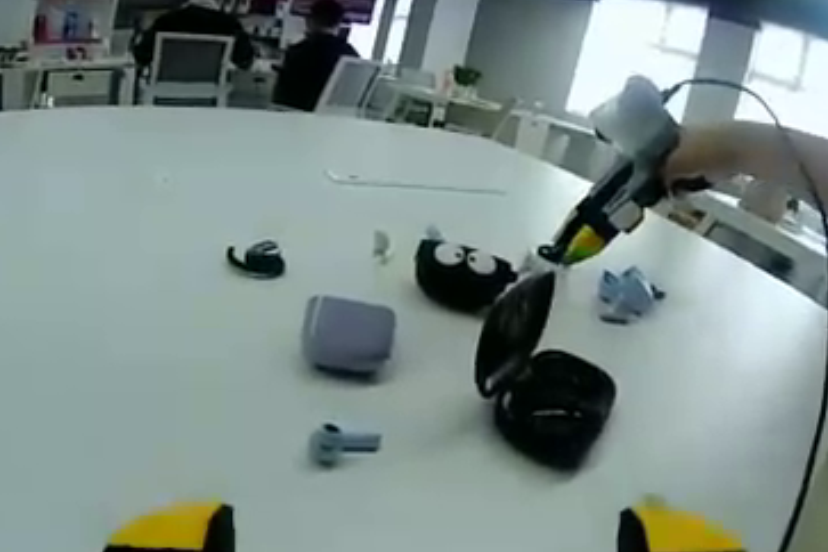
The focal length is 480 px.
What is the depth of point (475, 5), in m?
6.055
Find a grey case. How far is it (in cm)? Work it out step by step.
Location: (350, 331)
Endpoints: (301, 328), (393, 347)
Size in pixels = √((393 - 301)² + (347 - 328)²) = 94 px
Actual size ≈ 4.8 cm
Distance from the camera = focal length × actual size / size in pixels = 480 × 4.8 / 94 = 24.5 cm
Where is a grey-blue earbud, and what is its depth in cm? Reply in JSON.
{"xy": [341, 443], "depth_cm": 19.2}
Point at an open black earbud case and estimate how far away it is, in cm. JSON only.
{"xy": [553, 402], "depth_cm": 23.4}
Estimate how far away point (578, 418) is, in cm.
22.6
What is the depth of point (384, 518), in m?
0.172
